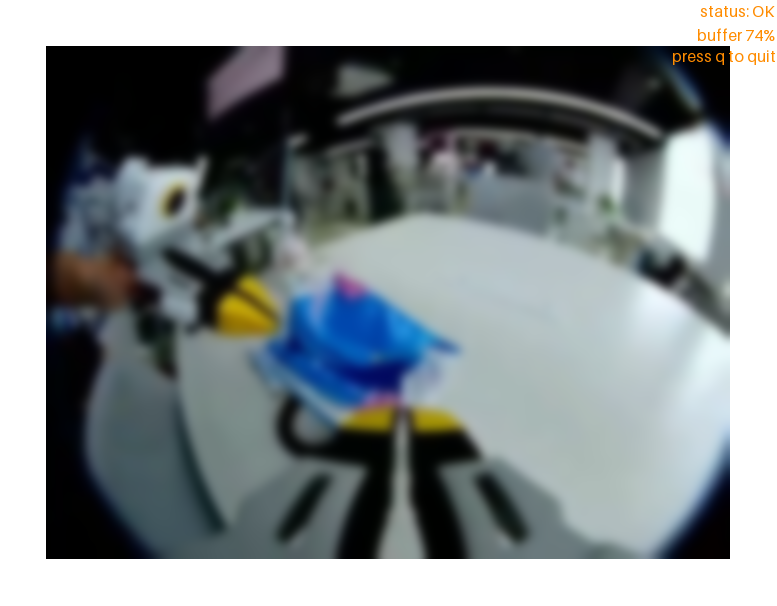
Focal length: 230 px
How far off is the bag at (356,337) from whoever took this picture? 17.4 cm
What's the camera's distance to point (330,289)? 18.3 cm
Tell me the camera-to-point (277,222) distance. 56.8 cm
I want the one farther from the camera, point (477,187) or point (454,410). point (477,187)
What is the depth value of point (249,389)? 26.5 cm
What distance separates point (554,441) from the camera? 18.2 cm
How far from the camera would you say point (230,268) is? 15.2 cm
